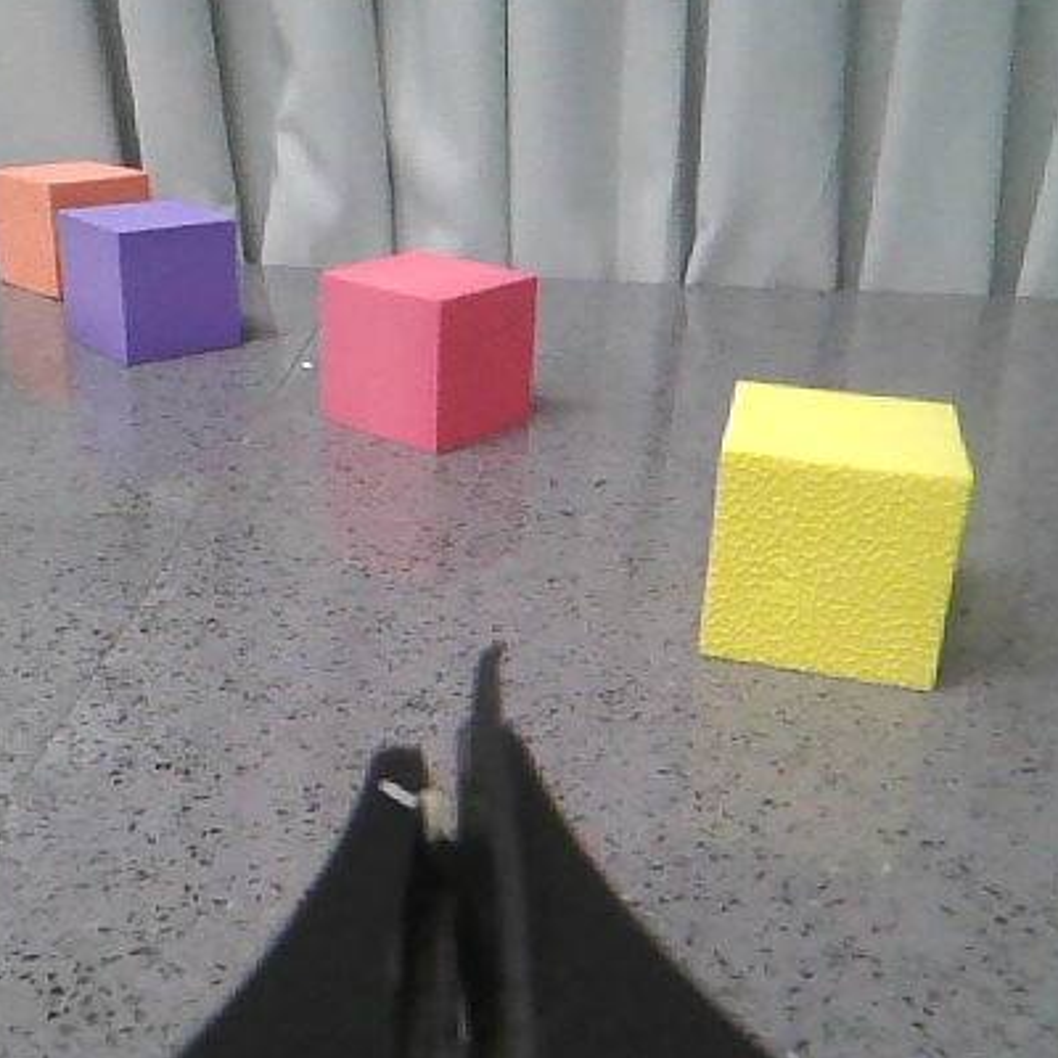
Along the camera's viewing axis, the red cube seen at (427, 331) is 19 in out.
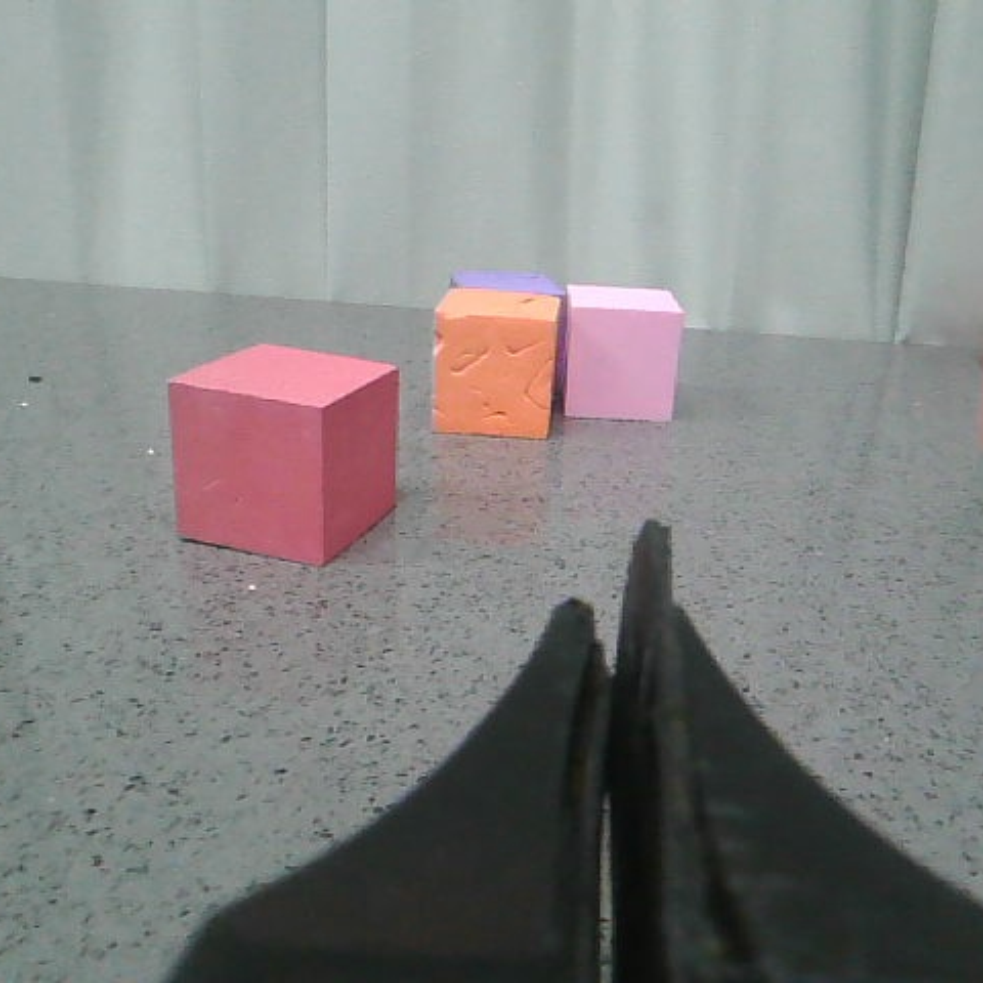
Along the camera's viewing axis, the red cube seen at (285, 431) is 14 in out.
